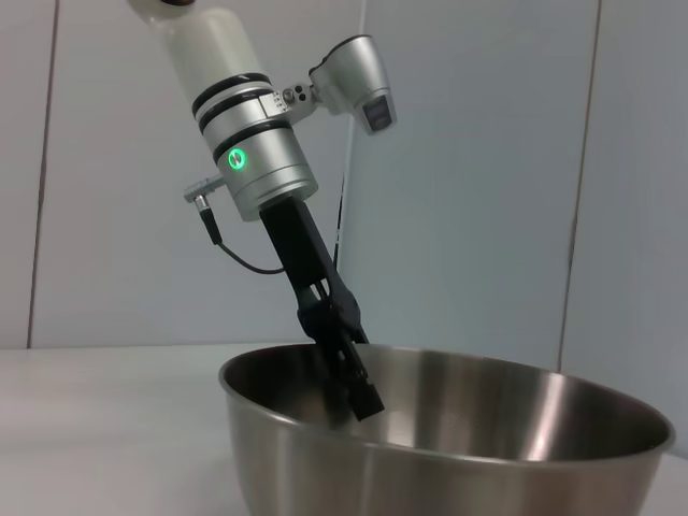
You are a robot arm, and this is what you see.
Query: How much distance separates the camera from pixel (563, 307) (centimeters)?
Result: 68.6 centimeters
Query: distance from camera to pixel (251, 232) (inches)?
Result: 34.8 inches
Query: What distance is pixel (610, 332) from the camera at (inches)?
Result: 25.4 inches
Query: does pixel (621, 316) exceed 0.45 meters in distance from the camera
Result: yes
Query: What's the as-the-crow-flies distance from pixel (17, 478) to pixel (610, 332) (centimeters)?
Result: 52.2 centimeters
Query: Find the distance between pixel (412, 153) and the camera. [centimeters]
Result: 86.6 centimeters
